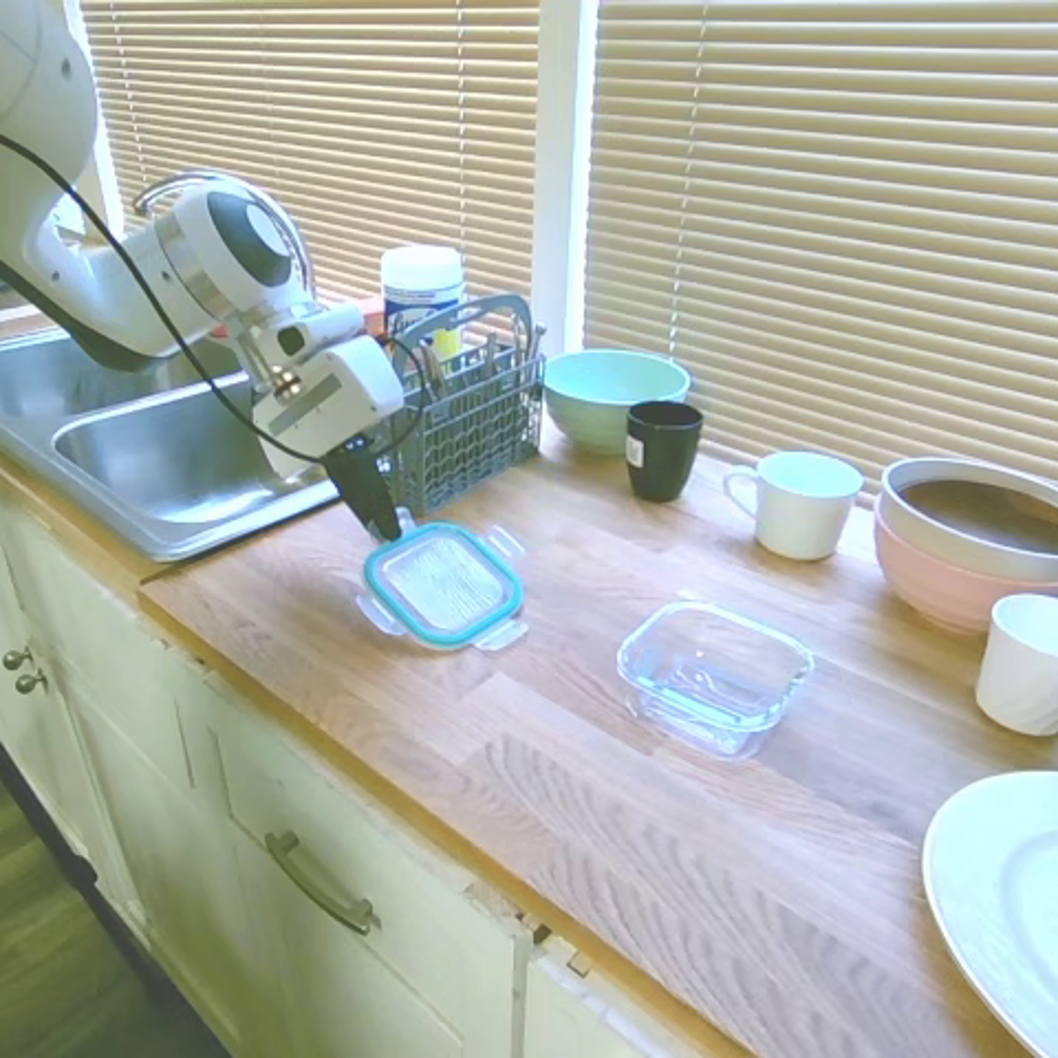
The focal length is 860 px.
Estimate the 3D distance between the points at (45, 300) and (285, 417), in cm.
24.9
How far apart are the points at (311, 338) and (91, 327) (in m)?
0.17
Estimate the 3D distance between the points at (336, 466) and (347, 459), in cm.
2.2
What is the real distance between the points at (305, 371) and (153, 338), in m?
0.13
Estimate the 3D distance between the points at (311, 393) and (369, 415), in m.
0.08
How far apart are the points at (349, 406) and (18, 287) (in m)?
0.26
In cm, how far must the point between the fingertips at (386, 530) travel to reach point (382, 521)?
1.6
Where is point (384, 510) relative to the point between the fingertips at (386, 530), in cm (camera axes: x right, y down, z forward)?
-0.1, -1.9, -1.0
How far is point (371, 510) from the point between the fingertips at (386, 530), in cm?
2.8
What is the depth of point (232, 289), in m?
0.68
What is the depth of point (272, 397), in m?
0.82
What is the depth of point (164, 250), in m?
0.66
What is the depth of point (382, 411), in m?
0.73
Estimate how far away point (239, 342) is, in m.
0.77
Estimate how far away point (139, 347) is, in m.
0.69
